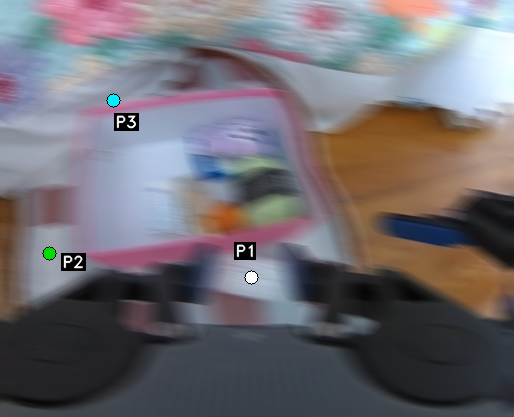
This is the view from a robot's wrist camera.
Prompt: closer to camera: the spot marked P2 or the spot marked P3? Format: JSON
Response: {"estimate": "spot marked P2"}

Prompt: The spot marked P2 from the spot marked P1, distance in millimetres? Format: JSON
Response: {"estimate_mm": 316}

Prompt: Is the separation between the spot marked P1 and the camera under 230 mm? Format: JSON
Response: {"estimate": false}

